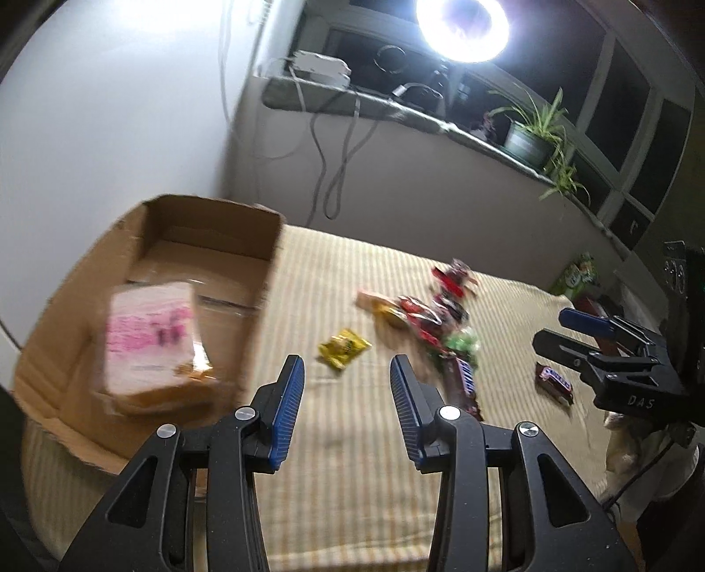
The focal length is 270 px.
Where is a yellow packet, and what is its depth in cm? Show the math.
Pixel: (344, 347)
Endpoints: (331, 336), (352, 361)
Size in the image = sqrt((352 - 331)^2 + (361 - 336)^2) = 33 px
Physical size ≈ 2.9 cm
Distance from the camera = focal length * physical size / size in the image = 270 * 2.9 / 33 = 23.7 cm
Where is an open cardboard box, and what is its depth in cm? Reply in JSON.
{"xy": [247, 281], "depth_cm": 26.4}
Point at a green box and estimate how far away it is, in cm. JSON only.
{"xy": [575, 274], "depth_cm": 74.7}
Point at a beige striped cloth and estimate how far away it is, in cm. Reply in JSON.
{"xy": [334, 461], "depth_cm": 16.8}
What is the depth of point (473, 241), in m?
0.732
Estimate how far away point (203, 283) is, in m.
0.243
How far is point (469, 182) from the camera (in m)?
0.612
